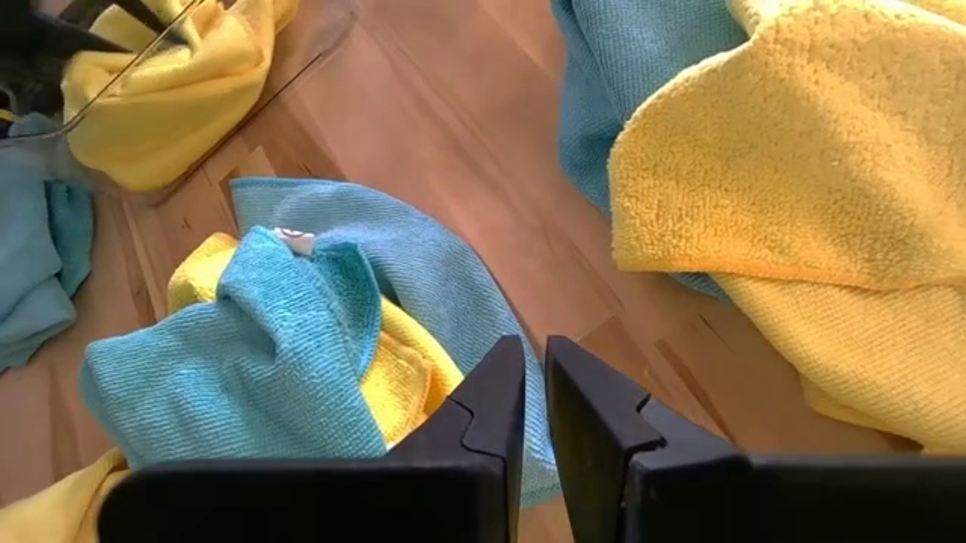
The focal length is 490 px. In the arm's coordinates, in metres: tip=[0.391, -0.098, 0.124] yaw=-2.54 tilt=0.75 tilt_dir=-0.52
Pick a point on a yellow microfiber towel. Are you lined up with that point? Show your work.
Yellow microfiber towel: pixel (411, 379)
Where the gripper would land, going straight down: (622, 390)
Gap right in the image: about -0.083 m
Gap up in the image: about 0.003 m
Image right, in the arm's axes = (cos(yaw), sin(yaw)) = (cos(-2.54), sin(-2.54)) = (-0.824, -0.566)
Image up, in the arm's axes = (-sin(yaw), cos(yaw)) = (0.566, -0.824)
Move = gap right * image right + gap up * image up = -0.083 * (-0.824, -0.566) + 0.003 * (0.566, -0.824) = (0.070, 0.045) m
Goal = tip + move = (0.391, -0.098) + (0.070, 0.045) = (0.461, -0.053) m
Distance to move = sqrt(0.070^2 + 0.045^2) = 0.083 m
Lined up (within 0.02 m)? 0.083 >= 0.02, so no
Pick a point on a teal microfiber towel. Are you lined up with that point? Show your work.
Teal microfiber towel: pixel (46, 204)
Where the gripper would land, going straight down: (622, 390)
Gap right in the image: about -0.412 m
Gap up in the image: about 0.140 m
Image right, in the arm's axes = (cos(yaw), sin(yaw)) = (cos(-2.54), sin(-2.54)) = (-0.824, -0.566)
Image up, in the arm's axes = (-sin(yaw), cos(yaw)) = (0.566, -0.824)
Move = gap right * image right + gap up * image up = -0.412 * (-0.824, -0.566) + 0.140 * (0.566, -0.824) = (0.419, 0.118) m
Goal = tip + move = (0.391, -0.098) + (0.419, 0.118) = (0.810, 0.020) m
Distance to move = sqrt(0.419^2 + 0.118^2) = 0.435 m
Lined up (within 0.02 m)? 0.435 >= 0.02, so no
